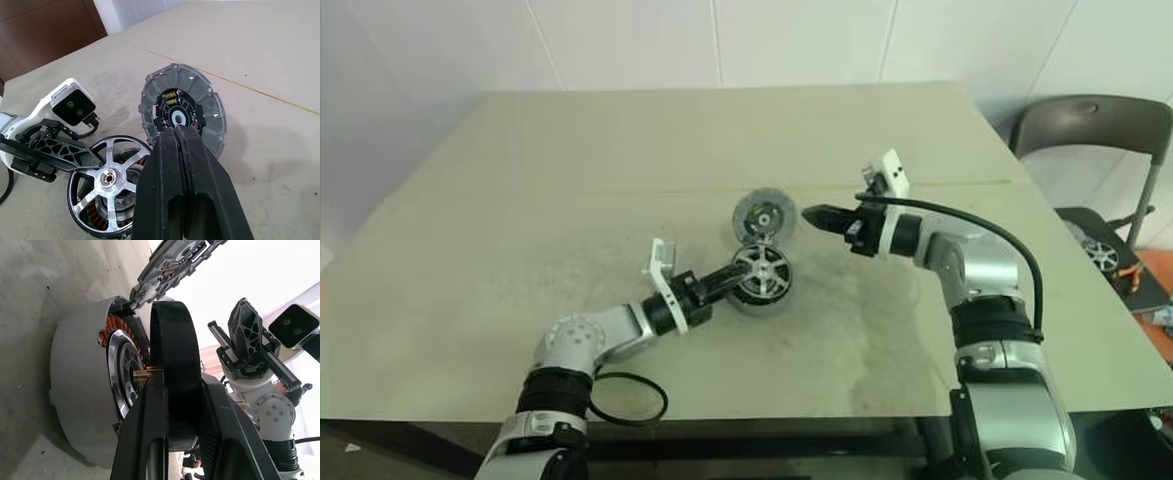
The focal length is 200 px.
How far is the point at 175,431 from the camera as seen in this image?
0.273ft

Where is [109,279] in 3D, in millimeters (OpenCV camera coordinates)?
(-54, -89, 210)

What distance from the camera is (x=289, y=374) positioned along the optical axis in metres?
0.20

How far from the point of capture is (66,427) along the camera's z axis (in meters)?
0.10

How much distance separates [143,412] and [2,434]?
54mm

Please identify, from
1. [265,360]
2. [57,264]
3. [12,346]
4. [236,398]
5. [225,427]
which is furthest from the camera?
[236,398]

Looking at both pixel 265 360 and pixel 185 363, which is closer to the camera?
pixel 185 363

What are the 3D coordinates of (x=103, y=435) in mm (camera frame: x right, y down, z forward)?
(-28, 36, 97)

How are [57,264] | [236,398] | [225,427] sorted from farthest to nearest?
[236,398], [57,264], [225,427]

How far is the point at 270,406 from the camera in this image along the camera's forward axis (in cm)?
24.2

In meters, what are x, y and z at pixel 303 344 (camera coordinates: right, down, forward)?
(0.157, -0.019, 0.210)

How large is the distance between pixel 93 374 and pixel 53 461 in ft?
0.15

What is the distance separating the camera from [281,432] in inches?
9.62

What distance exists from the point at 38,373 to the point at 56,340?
1.9 cm

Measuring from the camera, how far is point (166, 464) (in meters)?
0.06

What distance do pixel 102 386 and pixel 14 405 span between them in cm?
3.5

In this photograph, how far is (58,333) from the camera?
10.3 centimetres

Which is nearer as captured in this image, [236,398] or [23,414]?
[23,414]

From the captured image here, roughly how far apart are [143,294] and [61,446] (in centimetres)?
11.8

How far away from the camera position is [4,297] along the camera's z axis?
8.3 centimetres

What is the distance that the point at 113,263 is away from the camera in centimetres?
23.5

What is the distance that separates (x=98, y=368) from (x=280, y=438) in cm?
25.6

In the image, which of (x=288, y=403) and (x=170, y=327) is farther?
(x=288, y=403)
